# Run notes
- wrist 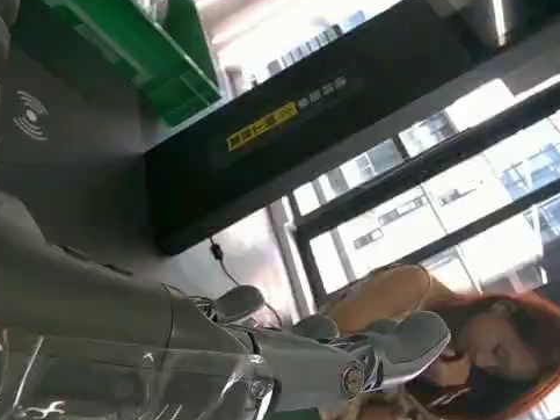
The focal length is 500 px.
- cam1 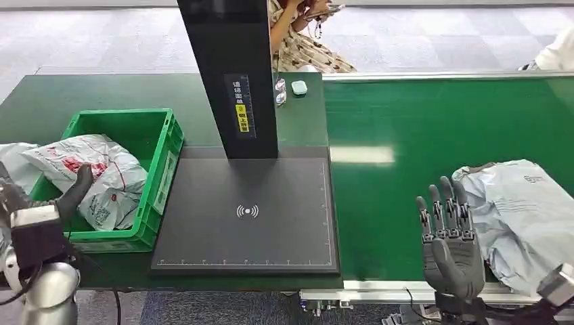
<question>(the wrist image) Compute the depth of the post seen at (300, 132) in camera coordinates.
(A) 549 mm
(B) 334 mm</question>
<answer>(A) 549 mm</answer>
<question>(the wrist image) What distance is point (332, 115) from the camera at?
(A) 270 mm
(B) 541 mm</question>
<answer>(B) 541 mm</answer>
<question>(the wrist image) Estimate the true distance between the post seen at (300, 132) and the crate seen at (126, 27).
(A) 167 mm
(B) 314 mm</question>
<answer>(B) 314 mm</answer>
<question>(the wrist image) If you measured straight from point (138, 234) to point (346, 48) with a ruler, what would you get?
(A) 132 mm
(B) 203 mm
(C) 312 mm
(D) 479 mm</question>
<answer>(C) 312 mm</answer>
